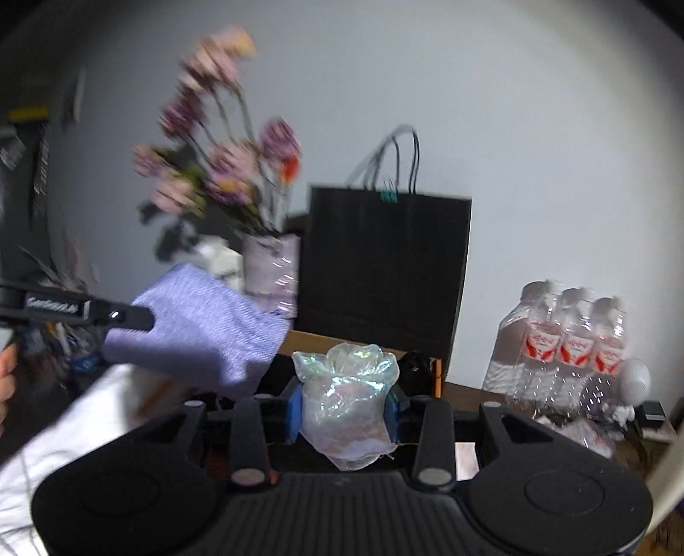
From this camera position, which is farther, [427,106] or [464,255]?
[427,106]

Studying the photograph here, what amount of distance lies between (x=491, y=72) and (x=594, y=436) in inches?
22.15

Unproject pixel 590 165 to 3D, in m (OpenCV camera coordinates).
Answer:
(0.382, -0.220, 0.341)

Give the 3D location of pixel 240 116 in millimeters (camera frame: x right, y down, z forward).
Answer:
(-224, -424, 587)

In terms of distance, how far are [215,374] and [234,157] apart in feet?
1.029

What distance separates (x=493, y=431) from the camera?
7.2 centimetres

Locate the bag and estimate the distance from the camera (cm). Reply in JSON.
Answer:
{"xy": [346, 402], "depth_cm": 12.5}

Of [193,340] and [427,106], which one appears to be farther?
[427,106]

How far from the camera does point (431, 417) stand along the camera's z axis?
84 mm

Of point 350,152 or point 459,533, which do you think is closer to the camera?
point 459,533

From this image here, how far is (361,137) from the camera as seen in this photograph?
50.3 cm

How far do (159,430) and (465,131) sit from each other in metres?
0.529

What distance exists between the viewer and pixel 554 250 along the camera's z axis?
0.415 metres

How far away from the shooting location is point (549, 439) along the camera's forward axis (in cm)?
6.5

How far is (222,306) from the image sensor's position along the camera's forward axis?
0.253 m

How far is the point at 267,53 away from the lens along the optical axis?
514mm

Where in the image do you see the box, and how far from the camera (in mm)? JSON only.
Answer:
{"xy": [421, 368], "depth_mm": 401}

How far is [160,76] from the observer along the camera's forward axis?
0.685 metres

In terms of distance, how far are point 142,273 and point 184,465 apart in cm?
117.4
